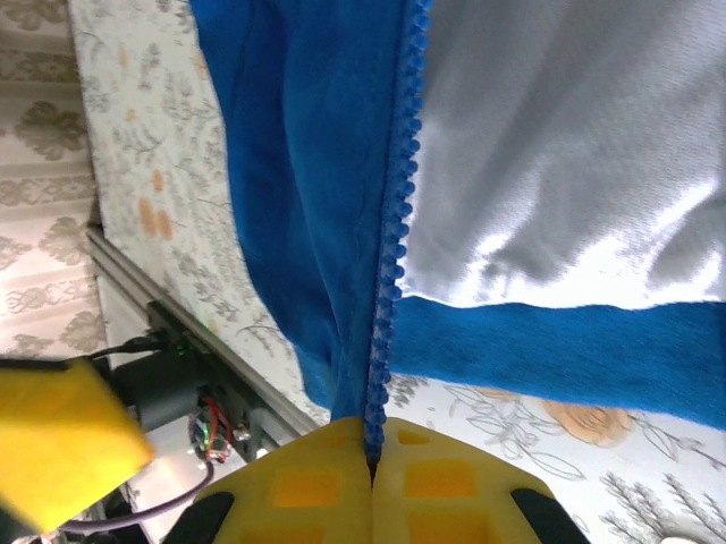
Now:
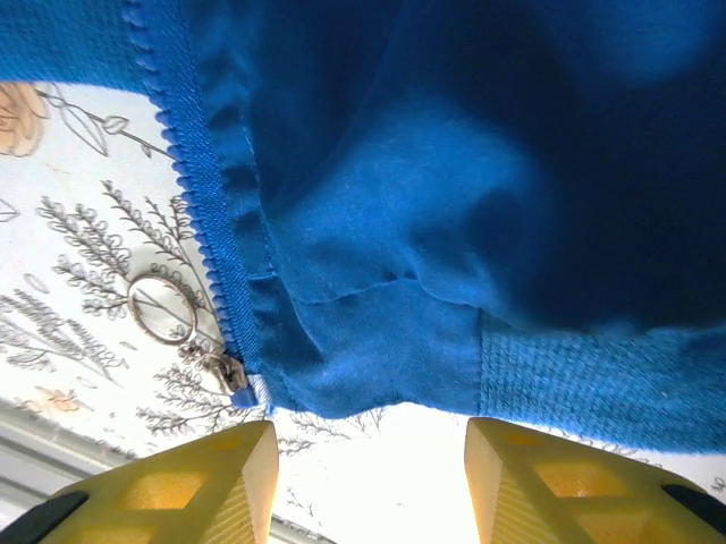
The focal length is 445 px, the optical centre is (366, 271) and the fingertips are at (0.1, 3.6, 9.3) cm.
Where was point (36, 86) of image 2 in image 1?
[629, 412]
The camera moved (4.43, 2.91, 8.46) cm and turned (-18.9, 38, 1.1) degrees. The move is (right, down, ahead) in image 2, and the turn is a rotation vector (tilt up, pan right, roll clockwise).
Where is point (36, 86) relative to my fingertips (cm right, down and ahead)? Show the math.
In image 1: (629, 412)
Lens distortion: small
Without the rotation = (629, 412) rotated by (18.9, -38, -1.1) degrees = (303, 246)
Shift in x = 303 - 36 = 267 px
Pixels from centre = 303 - 366 = -63 px
Depth = (focal length * move right - pixels from centre * move ahead) / shift = (445 * 4.43 - (-63) * 8.46) / 267 = (1971.35 - (-532.98)) / 267 = 2504.33 / 267 = 9.4 cm
Right of the camera = (x - centre x) * depth / focal length = (36 - 366) * 9.4 / 445 = -7.0 cm
Down from the camera = (y - centre y) * depth / focal length = (86 - 271) * 9.4 / 445 = -3.9 cm
From the fingertips = (right, down, depth) - fingertips = (-7.0, -3.9, 9.4) - (0.1, 3.6, 9.3) = (-7.1, -7.5, 0.1) cm
If I closed now, would that point be between the fingertips? no
